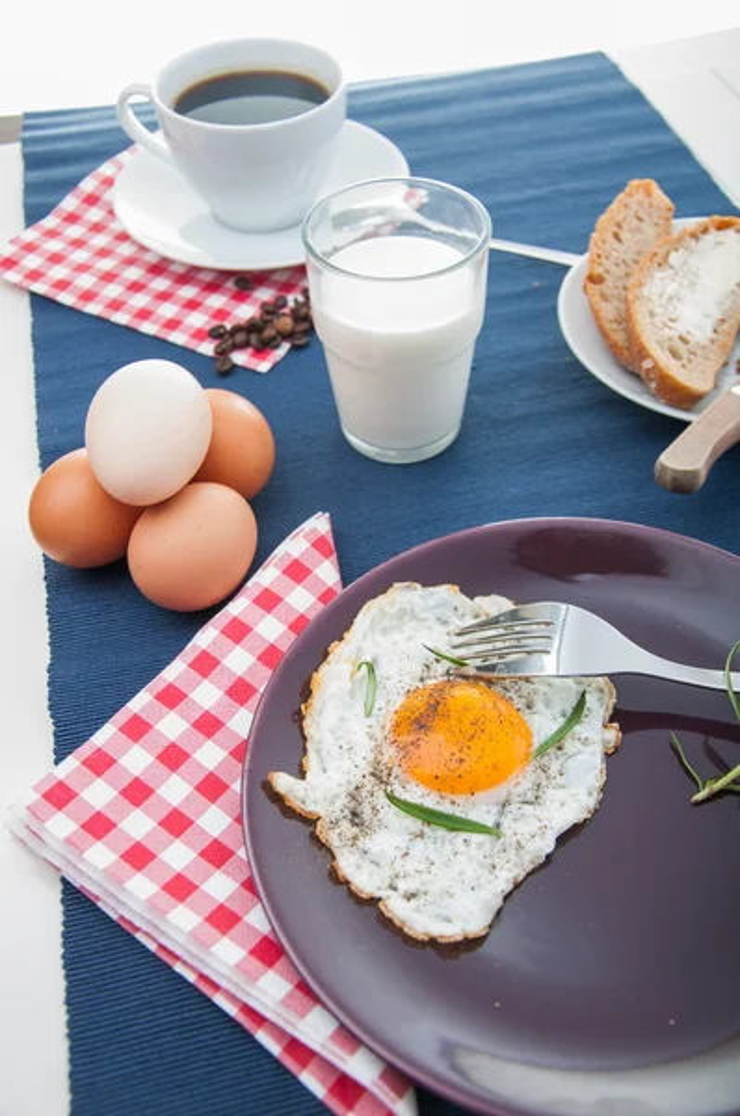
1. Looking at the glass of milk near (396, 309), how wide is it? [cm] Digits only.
6.5
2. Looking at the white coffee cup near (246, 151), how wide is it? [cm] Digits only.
9.6
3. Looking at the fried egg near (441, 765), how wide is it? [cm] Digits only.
10.9
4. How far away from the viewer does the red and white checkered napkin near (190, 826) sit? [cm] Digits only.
53.5
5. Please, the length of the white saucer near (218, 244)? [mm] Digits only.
134
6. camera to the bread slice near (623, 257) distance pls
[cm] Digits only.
68.8
